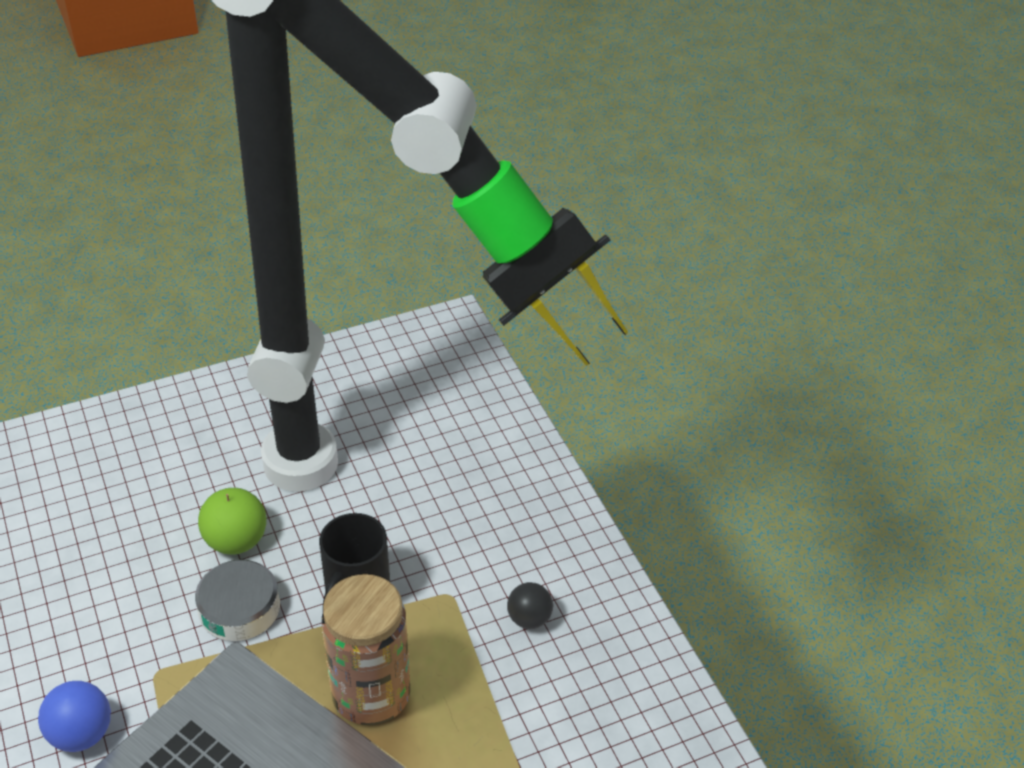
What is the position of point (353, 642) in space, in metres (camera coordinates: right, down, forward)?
(-0.145, 0.236, 1.247)

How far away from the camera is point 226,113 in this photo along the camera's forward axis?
3472mm

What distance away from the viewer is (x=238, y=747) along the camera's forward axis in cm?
131.4

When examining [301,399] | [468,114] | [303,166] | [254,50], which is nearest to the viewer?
[254,50]

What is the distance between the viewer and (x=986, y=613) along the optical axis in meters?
2.423

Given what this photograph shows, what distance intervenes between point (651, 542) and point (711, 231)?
3.083ft

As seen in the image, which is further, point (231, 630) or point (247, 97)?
point (231, 630)

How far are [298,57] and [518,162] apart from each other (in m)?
0.746

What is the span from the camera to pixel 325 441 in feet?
5.144

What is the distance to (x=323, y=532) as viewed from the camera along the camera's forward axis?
4.583 feet

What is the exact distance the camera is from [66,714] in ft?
4.200

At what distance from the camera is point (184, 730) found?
4.347ft

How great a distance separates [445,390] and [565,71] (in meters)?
2.146

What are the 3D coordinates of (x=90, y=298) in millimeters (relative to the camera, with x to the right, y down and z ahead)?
(-915, -186, 2966)

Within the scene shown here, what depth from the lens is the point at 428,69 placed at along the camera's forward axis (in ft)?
11.925

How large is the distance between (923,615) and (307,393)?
4.564ft

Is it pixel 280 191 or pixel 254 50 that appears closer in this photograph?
pixel 254 50
